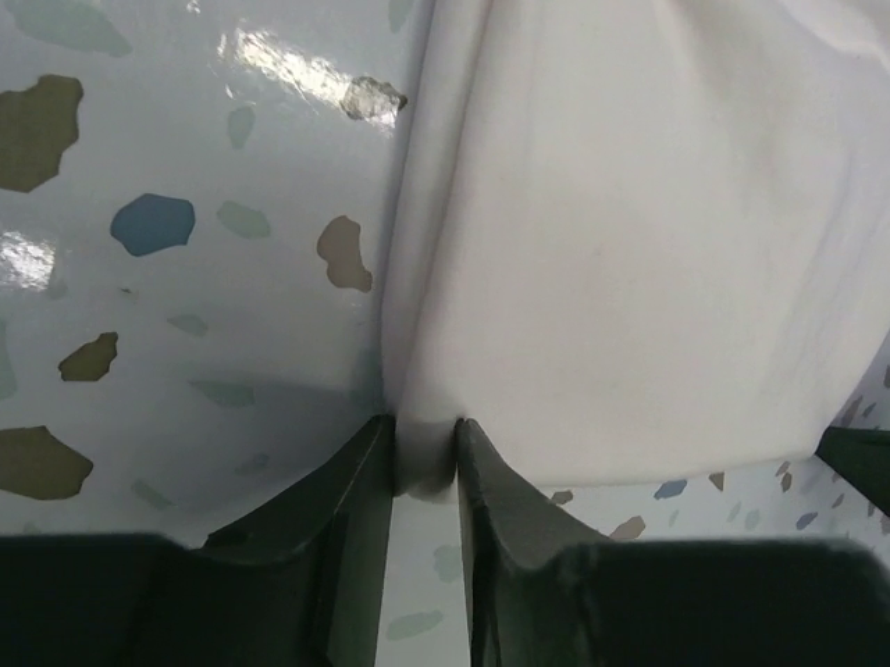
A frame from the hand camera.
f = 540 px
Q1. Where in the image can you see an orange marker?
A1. There isn't an orange marker in this view.

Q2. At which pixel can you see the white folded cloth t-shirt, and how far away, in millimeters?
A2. (626,250), 163 mm

